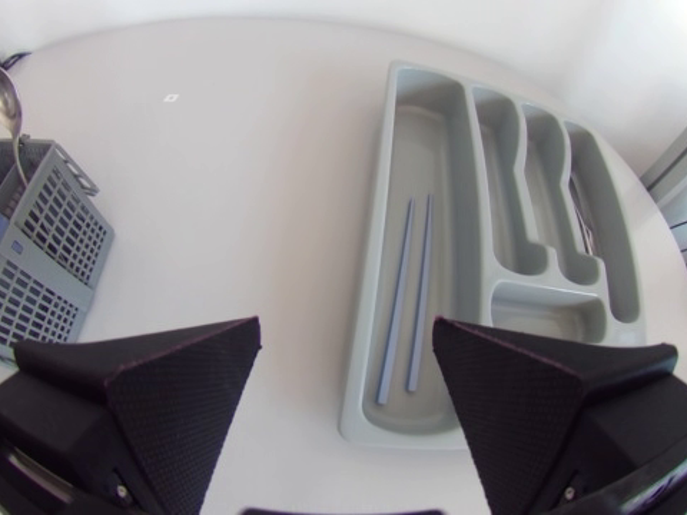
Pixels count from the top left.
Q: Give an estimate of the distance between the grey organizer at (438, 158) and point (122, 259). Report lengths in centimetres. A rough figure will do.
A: 32
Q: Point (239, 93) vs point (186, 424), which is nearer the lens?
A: point (186, 424)
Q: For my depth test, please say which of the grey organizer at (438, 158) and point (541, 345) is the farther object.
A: grey organizer at (438, 158)
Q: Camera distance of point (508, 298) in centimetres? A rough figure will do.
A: 23
